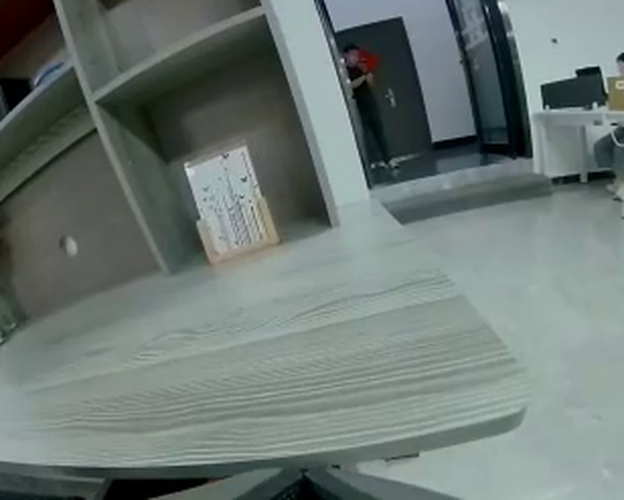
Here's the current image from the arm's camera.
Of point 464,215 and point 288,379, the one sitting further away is point 464,215.
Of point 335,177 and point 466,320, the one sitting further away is point 335,177.
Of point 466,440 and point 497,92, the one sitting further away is point 497,92.
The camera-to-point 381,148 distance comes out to 153.5in.
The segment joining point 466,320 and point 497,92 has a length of 144.7in.
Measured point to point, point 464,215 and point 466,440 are 109.0in apart.
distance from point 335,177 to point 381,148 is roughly 145.1in
